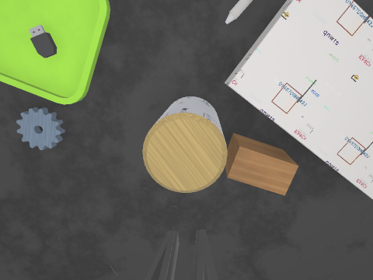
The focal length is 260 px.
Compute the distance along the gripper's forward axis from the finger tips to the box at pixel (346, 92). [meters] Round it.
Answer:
It's 0.17 m.
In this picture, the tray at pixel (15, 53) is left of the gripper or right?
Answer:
Left!
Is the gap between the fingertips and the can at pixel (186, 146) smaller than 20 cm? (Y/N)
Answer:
Y.
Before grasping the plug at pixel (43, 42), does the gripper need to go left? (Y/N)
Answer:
Y.
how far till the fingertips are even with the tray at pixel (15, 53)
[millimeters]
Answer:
Something like 215 mm.
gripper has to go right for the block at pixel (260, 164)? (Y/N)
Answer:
Y.
